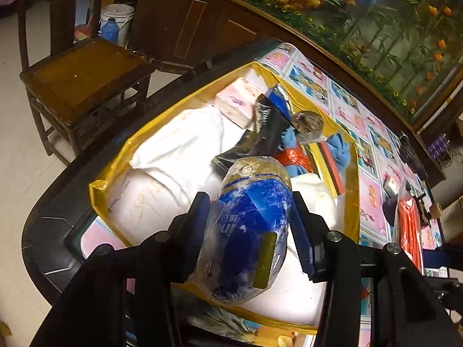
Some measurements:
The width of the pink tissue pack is 4.8 cm.
